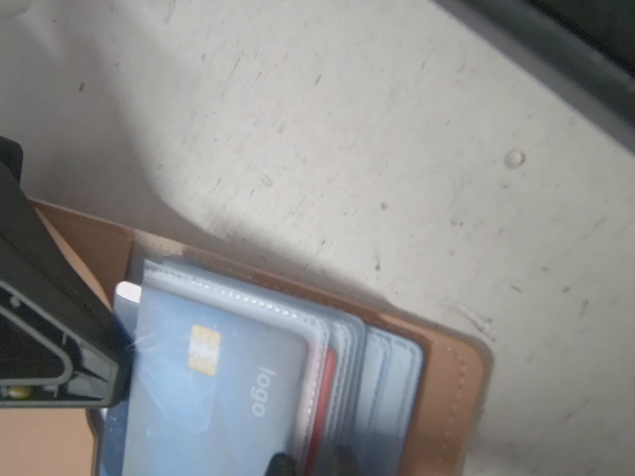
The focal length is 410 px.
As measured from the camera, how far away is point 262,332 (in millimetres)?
95

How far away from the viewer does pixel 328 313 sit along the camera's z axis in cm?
9.4

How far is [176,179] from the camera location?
0.12 metres

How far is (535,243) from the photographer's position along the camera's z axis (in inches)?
3.41

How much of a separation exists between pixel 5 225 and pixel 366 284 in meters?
0.10

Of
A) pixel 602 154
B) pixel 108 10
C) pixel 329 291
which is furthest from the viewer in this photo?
pixel 108 10

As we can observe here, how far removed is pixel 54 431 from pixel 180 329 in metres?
0.09

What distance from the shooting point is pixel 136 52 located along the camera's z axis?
0.420 feet

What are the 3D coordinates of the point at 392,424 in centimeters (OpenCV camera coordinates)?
(1.6, 3.8, 9.3)

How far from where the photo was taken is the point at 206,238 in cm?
11.7

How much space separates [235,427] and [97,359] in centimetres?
4.0

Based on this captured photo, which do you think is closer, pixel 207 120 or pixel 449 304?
pixel 449 304

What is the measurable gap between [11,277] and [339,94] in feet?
0.30

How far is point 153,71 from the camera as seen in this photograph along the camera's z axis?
4.92 inches

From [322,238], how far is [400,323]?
2.6 cm

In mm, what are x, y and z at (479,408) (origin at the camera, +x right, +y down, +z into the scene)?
(34, 34, 91)

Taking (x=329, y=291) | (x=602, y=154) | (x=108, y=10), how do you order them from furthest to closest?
(x=108, y=10) → (x=329, y=291) → (x=602, y=154)

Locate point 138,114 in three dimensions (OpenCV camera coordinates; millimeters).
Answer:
(-58, -37, 127)

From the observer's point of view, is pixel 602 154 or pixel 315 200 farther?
pixel 315 200

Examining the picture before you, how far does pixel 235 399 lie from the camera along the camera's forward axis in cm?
9.7

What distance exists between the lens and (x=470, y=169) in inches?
3.57

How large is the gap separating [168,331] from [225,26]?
0.08m

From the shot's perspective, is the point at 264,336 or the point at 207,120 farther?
the point at 207,120
